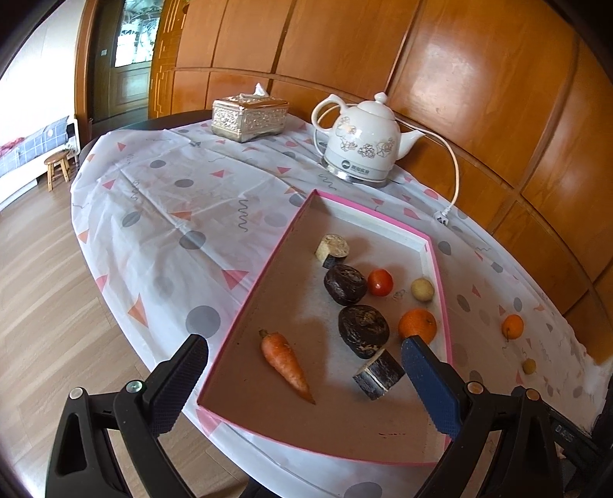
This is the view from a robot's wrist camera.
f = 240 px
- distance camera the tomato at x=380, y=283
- approx. 22.9 centimetres
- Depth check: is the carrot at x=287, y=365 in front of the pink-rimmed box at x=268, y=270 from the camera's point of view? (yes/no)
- yes
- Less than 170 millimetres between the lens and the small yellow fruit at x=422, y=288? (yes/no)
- no
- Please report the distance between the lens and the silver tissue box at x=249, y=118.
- approx. 46.4 centimetres
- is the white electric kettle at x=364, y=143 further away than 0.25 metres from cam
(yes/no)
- yes
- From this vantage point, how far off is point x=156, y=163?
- approx. 35.1 centimetres
